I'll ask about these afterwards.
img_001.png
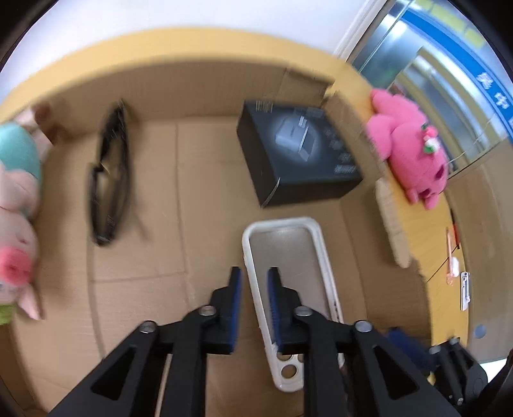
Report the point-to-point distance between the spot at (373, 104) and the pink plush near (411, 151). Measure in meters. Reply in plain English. The spot at (373, 104) and the pink plush near (411, 151) sit about 0.250 meters from each other.
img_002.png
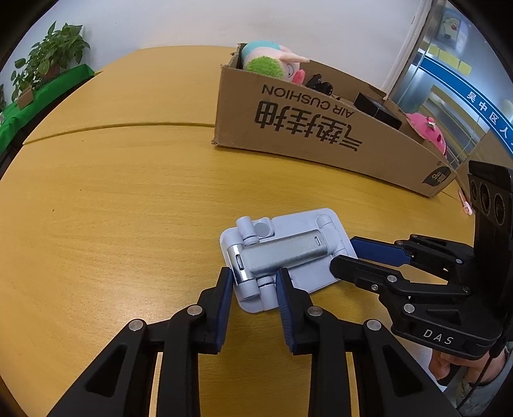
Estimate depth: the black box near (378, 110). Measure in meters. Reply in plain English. The camera's distance to the black box near (378, 110) comes out to 0.344 meters.
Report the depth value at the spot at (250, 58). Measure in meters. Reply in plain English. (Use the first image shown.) The picture puts the spot at (250, 58) at a depth of 0.153 meters.
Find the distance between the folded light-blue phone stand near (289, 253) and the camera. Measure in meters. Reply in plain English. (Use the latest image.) From the lens, the folded light-blue phone stand near (289, 253) is about 0.129 meters away.
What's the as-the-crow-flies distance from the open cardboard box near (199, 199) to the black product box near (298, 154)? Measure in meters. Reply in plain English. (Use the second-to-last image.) distance from the open cardboard box near (199, 199) to the black product box near (298, 154) is roughly 0.095 meters
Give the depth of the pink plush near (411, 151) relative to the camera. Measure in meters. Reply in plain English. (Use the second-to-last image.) Relative to the camera, the pink plush near (411, 151) sits at a depth of 0.227 meters.
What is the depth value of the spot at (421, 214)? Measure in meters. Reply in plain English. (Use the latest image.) The picture puts the spot at (421, 214) at a depth of 0.245 meters.
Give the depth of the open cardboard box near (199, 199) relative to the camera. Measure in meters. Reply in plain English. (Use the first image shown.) The camera is separated from the open cardboard box near (199, 199) by 0.172 meters.
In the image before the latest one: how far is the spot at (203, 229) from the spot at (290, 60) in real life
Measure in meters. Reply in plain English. The direct distance between the spot at (290, 60) and the spot at (203, 229) works out to 0.475 meters.
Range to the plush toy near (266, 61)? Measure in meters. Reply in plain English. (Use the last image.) The distance between the lens and the plush toy near (266, 61) is 0.224 meters.
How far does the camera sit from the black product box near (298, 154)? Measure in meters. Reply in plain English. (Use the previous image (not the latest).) The camera's distance to the black product box near (298, 154) comes out to 0.157 meters.
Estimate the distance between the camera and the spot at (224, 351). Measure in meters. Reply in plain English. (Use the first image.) The spot at (224, 351) sits 0.066 meters from the camera.
